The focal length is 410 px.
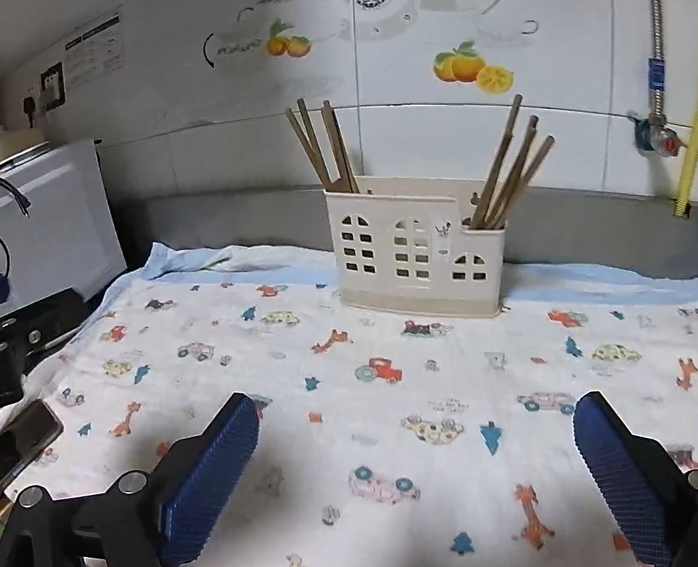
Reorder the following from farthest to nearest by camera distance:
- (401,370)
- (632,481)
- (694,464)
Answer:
1. (401,370)
2. (694,464)
3. (632,481)

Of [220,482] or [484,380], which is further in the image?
[484,380]

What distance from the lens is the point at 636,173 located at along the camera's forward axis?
0.440 meters

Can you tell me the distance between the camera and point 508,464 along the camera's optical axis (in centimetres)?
27.7

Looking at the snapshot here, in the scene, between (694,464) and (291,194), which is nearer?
(694,464)

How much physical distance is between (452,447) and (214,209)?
1.615 ft

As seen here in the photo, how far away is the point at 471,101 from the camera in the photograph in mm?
467

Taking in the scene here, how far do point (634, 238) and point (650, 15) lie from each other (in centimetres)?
31.4

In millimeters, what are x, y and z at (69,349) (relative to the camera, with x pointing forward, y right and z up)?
(459, -383, -87)

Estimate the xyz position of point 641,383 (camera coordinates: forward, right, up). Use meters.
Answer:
(0.313, 0.277, -0.098)

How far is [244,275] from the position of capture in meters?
0.600

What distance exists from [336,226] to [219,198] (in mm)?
245

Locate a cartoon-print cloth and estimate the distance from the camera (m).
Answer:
(455, 431), 0.315 m

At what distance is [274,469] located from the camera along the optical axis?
306 millimetres

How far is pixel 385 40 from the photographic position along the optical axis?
45.5cm

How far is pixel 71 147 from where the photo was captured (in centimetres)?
51.1

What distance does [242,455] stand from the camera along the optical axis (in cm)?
10.4

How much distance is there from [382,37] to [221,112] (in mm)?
261
